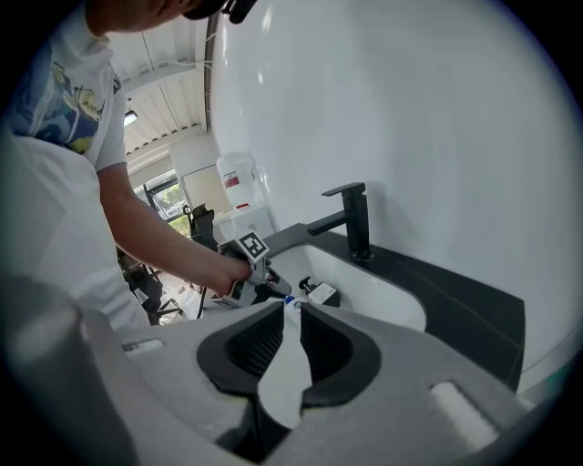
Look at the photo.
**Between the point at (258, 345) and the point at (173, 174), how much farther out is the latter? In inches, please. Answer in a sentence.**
Compared with the point at (258, 345), the point at (173, 174) is farther from the lens by 92.3 inches.

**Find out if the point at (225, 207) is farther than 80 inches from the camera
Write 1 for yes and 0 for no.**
1

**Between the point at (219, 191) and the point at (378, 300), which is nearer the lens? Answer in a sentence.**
Looking at the point at (378, 300) and the point at (219, 191), what sits nearer the lens is the point at (378, 300).

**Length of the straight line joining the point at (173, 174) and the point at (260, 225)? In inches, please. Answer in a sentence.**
Taking depth into account, the point at (173, 174) and the point at (260, 225) are 122.4 inches apart.

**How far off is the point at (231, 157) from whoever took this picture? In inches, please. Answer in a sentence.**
The distance from the camera to the point at (231, 157) is 33.9 inches.

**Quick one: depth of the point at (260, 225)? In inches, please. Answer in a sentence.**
In this image, the depth of the point at (260, 225) is roughly 41.6 inches.

